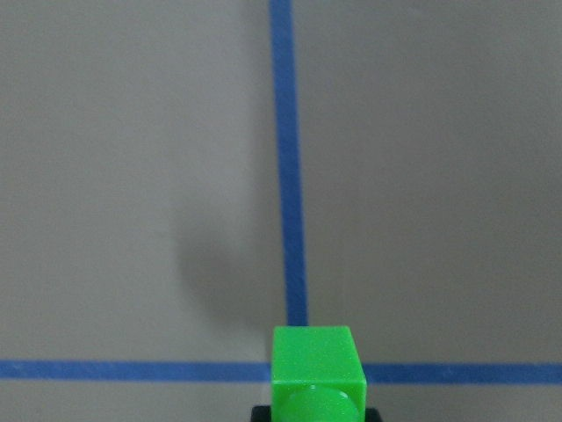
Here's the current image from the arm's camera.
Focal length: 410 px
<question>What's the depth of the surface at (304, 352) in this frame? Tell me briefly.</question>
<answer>Roughly 145 millimetres.</answer>
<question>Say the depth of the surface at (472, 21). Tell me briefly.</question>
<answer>169 millimetres or so.</answer>
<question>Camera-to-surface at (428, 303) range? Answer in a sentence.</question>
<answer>I'd estimate 181 millimetres.</answer>
